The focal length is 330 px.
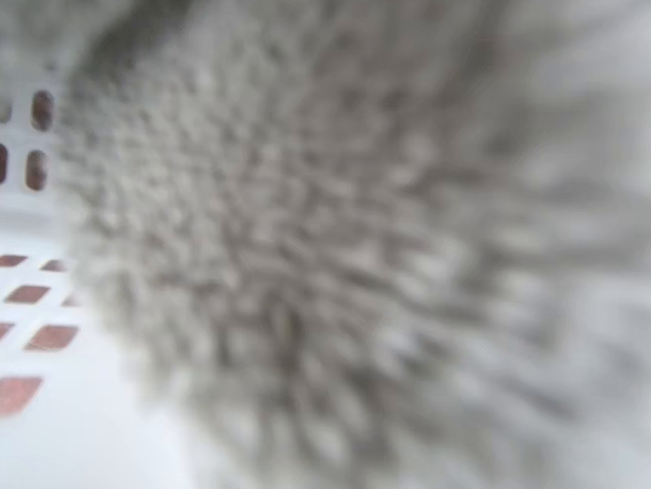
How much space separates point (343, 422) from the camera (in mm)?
67

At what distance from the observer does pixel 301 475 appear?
0.230 ft

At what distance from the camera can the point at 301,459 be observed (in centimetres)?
7.1

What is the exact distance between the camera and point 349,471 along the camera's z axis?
6.5 cm
